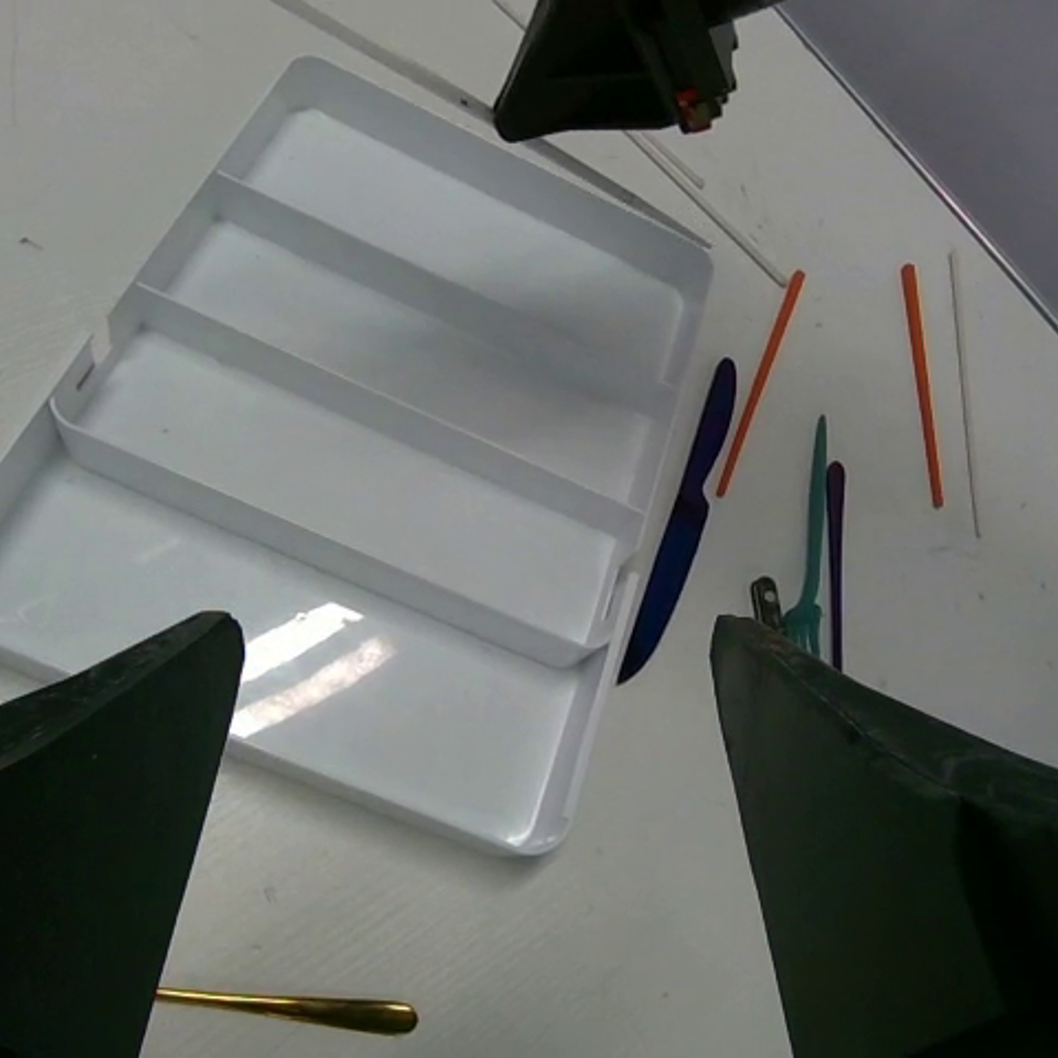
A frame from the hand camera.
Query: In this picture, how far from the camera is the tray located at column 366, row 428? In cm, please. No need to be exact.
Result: 43 centimeters from the camera.
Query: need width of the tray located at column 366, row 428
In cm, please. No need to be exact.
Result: Just about 27 centimeters.
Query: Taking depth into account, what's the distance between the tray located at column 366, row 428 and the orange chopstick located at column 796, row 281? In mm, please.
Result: Straight line: 314 millimeters.
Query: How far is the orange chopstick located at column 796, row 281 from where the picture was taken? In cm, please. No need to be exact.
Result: That's 57 centimeters.
